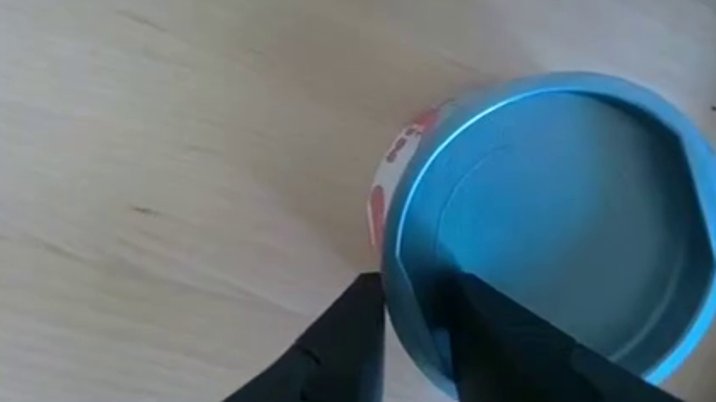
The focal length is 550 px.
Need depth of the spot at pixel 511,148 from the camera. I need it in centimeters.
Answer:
10.2 centimeters
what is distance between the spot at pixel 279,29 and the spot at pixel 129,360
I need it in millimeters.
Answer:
76 millimeters
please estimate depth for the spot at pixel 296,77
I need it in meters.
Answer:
0.109 meters
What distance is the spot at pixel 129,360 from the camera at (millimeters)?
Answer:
116 millimeters
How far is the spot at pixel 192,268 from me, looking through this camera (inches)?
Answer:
4.5 inches
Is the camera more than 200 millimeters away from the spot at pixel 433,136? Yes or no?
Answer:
No
